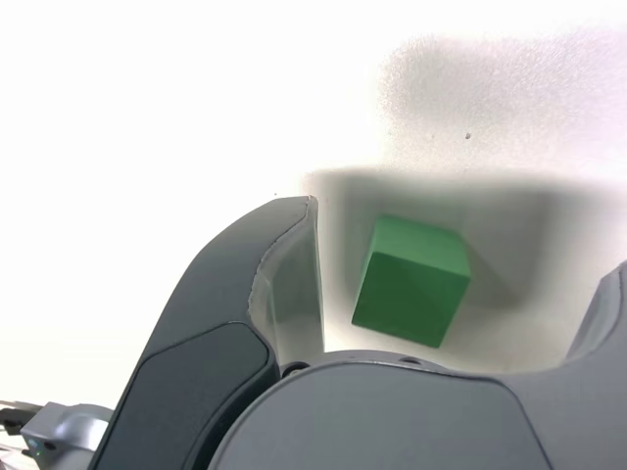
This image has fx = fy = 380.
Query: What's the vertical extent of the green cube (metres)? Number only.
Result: 0.037
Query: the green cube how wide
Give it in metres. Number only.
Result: 0.041
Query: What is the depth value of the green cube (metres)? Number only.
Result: 0.157
